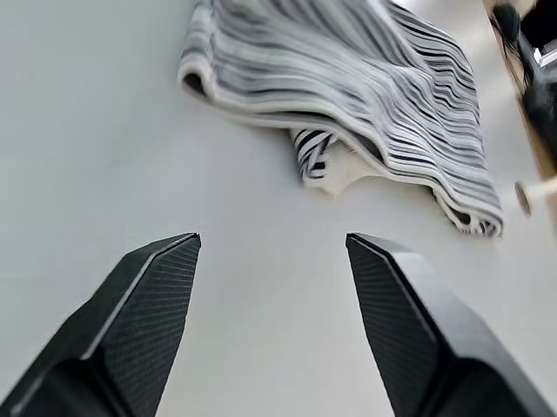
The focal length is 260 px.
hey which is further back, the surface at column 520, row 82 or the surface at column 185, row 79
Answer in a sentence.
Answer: Of the surface at column 520, row 82 and the surface at column 185, row 79, the more distant from the viewpoint is the surface at column 520, row 82.
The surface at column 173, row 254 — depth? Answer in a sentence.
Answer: From where the picture was taken, the surface at column 173, row 254 is about 7.8 centimetres away.
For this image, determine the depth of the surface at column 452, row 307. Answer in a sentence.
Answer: From the lens, the surface at column 452, row 307 is about 5.6 centimetres away.
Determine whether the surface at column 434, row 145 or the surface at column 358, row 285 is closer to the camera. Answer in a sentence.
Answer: Comparing the surface at column 434, row 145 and the surface at column 358, row 285, the smaller distance from the camera belongs to the surface at column 358, row 285.
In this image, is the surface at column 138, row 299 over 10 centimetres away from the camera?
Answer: No
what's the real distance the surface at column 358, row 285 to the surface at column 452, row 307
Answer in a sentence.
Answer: The direct distance between the surface at column 358, row 285 and the surface at column 452, row 307 works out to 3.5 centimetres.
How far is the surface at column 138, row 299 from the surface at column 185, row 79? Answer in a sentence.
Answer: The straight-line distance between the surface at column 138, row 299 and the surface at column 185, row 79 is 12.5 centimetres.
